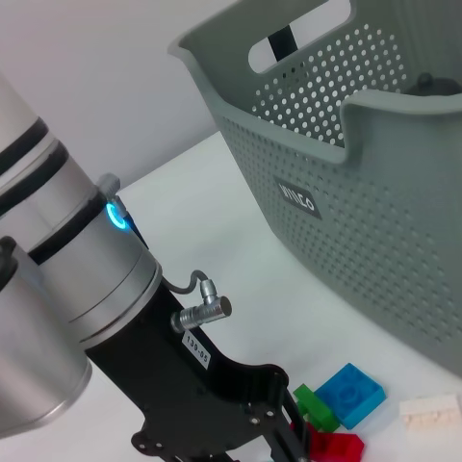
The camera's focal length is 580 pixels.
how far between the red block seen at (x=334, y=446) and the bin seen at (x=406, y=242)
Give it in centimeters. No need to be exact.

About 13 cm, straight-line.

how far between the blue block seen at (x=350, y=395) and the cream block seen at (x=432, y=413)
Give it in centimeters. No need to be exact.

About 5 cm, straight-line.

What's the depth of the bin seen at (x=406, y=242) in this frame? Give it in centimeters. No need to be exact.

Close to 28 cm.

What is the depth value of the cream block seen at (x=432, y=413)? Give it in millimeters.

Around 321 mm.

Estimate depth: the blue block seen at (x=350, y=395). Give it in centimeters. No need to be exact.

35 cm from the camera.

